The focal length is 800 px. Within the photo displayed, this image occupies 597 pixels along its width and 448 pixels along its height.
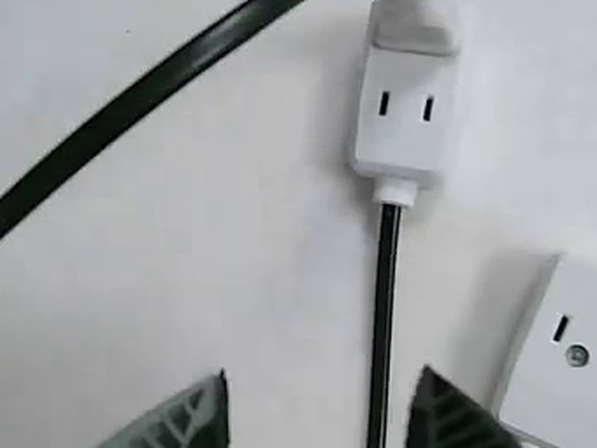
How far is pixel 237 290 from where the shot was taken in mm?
205

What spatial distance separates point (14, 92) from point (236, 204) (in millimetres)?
67

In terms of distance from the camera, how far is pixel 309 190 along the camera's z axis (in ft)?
0.666

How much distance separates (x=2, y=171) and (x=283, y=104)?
0.256 feet

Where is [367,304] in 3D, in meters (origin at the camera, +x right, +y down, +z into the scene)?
(0.017, 0.020, 0.202)

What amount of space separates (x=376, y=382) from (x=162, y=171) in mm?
77

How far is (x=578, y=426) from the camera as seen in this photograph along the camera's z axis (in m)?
0.194

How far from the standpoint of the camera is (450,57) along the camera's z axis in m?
0.190

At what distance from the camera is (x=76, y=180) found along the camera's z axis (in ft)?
0.691

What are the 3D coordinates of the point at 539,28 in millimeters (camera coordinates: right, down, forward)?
(58, -47, 197)

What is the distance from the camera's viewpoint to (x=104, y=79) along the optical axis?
0.209 meters

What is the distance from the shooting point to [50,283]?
0.211m

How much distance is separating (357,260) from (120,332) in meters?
0.065

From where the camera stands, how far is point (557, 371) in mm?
195

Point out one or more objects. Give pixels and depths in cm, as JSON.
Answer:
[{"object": "square socket", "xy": [575, 350], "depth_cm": 19.3}]
